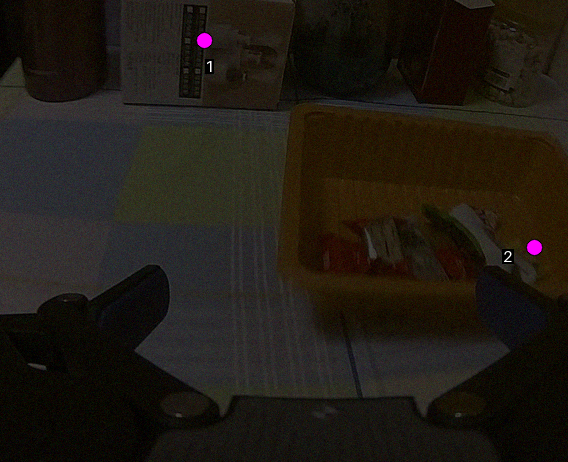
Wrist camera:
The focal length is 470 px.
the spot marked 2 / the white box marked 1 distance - 386 mm
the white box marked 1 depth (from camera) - 453 mm
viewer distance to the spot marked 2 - 393 mm
